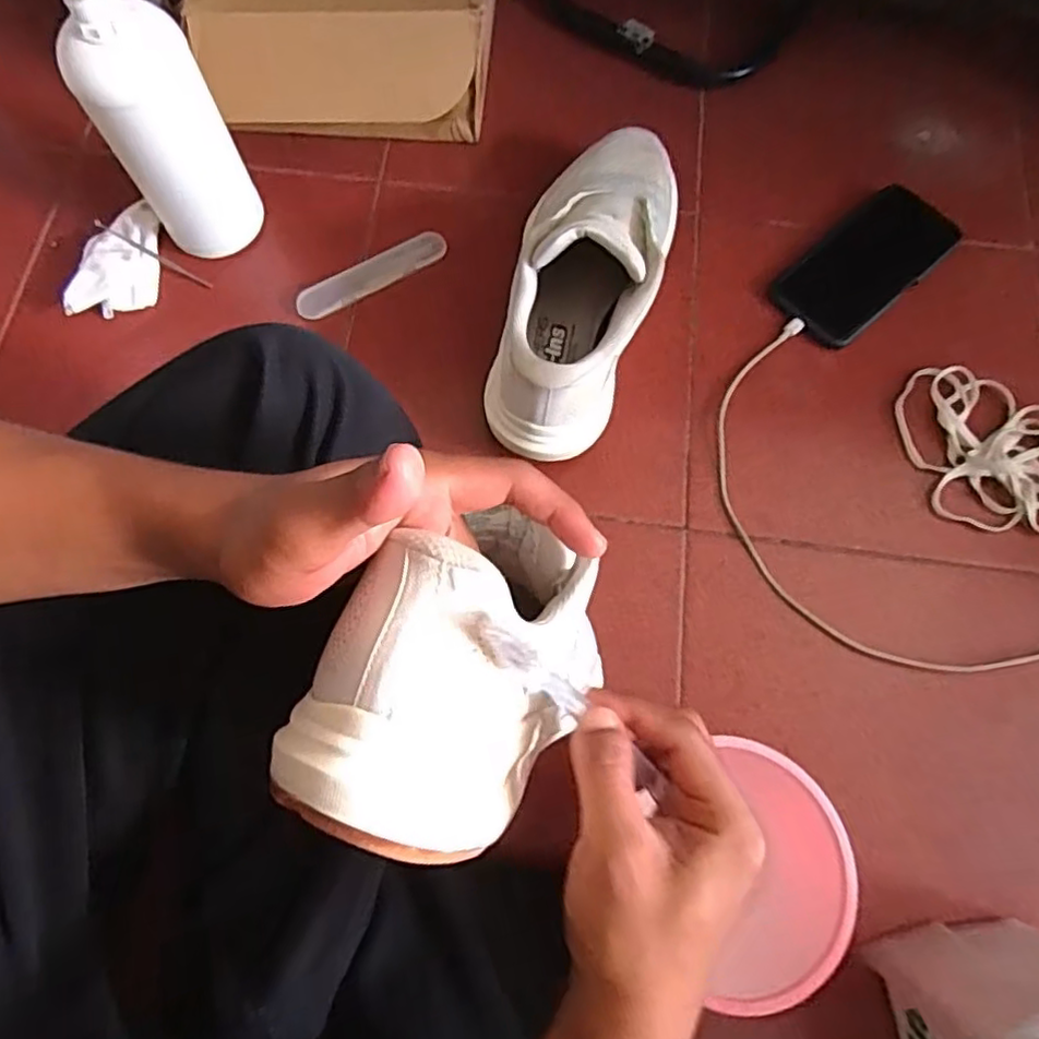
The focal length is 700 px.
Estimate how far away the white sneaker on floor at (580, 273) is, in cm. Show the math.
Edge pixels: (627, 126), (534, 461)
True span across the view: about 27.6 cm
Span in the image = sqrt((627 - 534)^2 + (461 - 126)^2) = 348 px
Distance from the camera = focal length * true span / span in the image = 700 * 27.6 / 348 = 55.5 cm
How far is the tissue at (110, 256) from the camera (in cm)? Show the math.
Edge pixels: (135, 202), (134, 312)
True span across the view: about 9.8 cm
Span in the image = sqrt((135 - 134)^2 + (312 - 202)^2) = 110 px
Distance from the camera = focal length * true span / span in the image = 700 * 9.8 / 110 = 62.4 cm
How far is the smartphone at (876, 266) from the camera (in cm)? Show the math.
Edge pixels: (786, 319), (921, 197)
True span across the view: about 16.1 cm
Span in the image = sqrt((921 - 786)^2 + (319 - 197)^2) = 182 px
Distance from the camera = focal length * true span / span in the image = 700 * 16.1 / 182 = 61.9 cm
